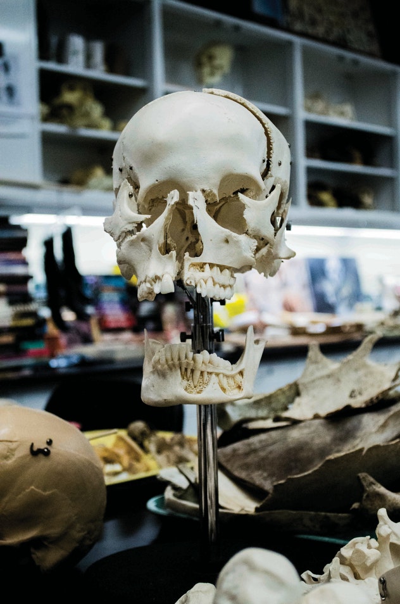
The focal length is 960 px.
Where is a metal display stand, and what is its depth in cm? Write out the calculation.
Pixel: (205, 428)
Edge pixels: (199, 294), (211, 561)
Size in pixels = √((211 − 199)² + (561 − 294)²) = 267 px
Physical size ≈ 24.1 cm
Distance = focal length × physical size ÷ size in pixels = 960 × 24.1 ÷ 267 = 86.7 cm
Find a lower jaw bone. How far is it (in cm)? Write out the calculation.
Pixel: (197, 374)
Edge pixels: (143, 378), (257, 369)
Size in pixels = √((257 − 143)² + (378 − 369)²) = 114 px
Physical size ≈ 9.8 cm
Distance = focal length × physical size ÷ size in pixels = 960 × 9.8 ÷ 114 = 82.5 cm
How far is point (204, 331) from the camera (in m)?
0.866
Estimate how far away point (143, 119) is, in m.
0.834
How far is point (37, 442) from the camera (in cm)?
82.5
